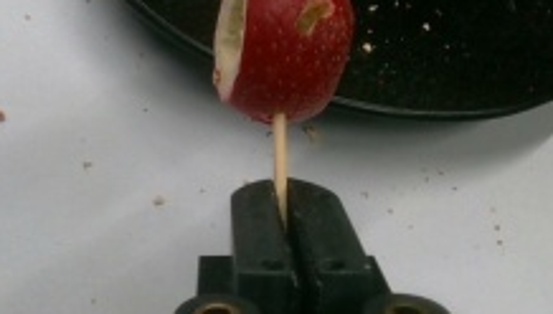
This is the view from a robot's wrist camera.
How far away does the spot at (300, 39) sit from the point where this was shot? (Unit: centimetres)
8.5 cm.
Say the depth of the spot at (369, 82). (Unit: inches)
7.0 in.
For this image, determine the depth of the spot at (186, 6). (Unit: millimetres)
184 mm.
